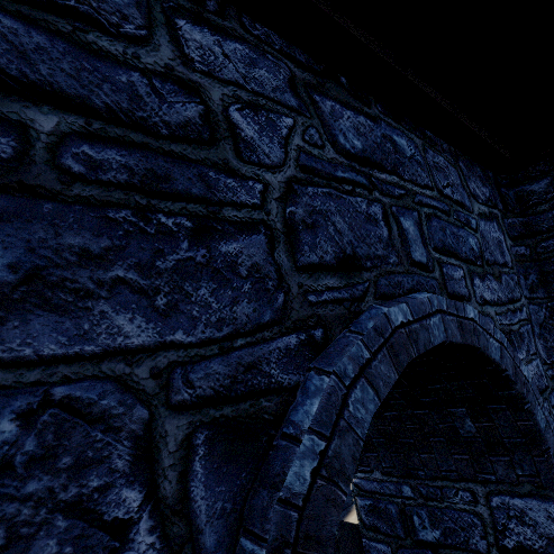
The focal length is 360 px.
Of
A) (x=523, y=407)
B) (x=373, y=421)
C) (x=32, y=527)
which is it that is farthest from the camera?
(x=373, y=421)

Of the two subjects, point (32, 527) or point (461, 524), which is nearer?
point (32, 527)

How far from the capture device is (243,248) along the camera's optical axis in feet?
4.51

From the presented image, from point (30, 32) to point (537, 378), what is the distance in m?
4.14

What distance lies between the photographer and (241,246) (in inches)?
53.9

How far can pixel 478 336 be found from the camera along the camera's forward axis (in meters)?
2.33

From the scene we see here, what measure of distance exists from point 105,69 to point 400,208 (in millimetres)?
1757

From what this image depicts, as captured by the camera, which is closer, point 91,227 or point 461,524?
point 91,227

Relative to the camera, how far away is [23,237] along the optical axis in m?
0.93

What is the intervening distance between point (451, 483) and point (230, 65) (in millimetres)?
3778

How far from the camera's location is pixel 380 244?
204 cm

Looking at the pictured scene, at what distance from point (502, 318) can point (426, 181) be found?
1402 mm

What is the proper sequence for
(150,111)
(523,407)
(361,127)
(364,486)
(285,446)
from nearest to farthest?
(285,446), (150,111), (361,127), (523,407), (364,486)

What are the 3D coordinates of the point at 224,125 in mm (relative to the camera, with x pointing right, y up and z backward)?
(-210, 602, -1515)

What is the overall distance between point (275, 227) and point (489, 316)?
2247 mm

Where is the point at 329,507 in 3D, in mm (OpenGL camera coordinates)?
(175, -766, -1125)

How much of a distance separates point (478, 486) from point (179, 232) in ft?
11.4

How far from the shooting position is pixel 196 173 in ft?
4.41

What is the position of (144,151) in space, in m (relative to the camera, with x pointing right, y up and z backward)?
(-0.43, 0.40, -1.23)

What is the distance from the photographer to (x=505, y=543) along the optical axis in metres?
2.86

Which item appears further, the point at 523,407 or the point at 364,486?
the point at 364,486

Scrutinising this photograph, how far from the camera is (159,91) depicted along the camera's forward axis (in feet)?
4.44

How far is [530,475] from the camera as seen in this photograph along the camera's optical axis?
2738 millimetres
